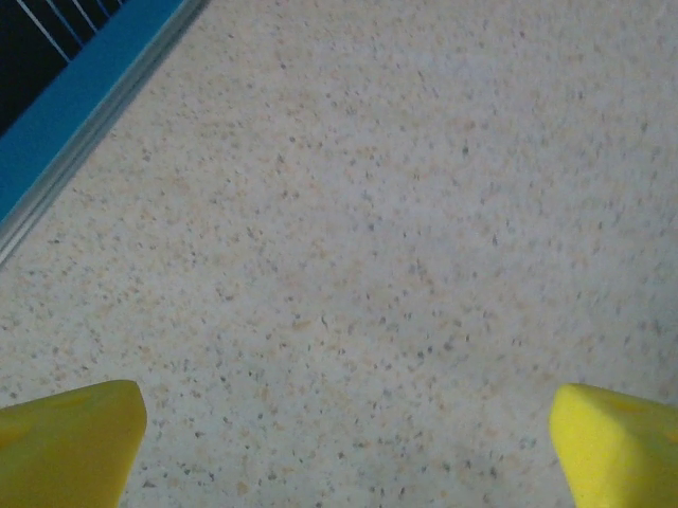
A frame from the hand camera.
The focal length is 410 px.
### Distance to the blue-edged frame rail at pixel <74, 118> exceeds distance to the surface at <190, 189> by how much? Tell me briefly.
Estimated 53 millimeters.

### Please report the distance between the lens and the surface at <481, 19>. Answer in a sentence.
It's roughly 276 millimeters from the lens.

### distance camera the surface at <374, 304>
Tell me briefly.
191 millimeters.

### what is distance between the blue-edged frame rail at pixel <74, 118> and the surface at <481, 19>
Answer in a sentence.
They're about 291 millimeters apart.

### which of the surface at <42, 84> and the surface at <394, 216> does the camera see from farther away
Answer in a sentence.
It's the surface at <42, 84>.

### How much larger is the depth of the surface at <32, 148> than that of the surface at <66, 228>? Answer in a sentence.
My estimate is 45 millimeters.

